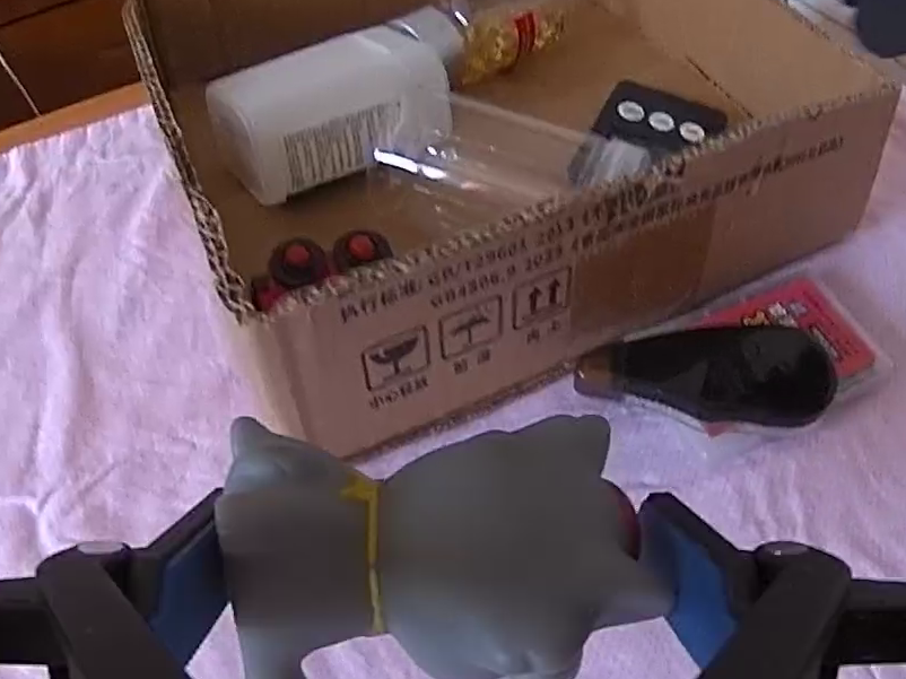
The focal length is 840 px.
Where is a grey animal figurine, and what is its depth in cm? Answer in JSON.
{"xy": [490, 542], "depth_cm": 12.5}
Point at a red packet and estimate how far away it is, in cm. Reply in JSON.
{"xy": [829, 328], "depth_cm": 28.7}
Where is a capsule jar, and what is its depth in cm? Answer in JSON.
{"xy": [513, 23], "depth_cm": 37.5}
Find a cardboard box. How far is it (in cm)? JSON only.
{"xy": [739, 226], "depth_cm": 27.8}
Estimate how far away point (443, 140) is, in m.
0.320
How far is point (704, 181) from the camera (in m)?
0.253
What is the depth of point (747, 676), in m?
0.069
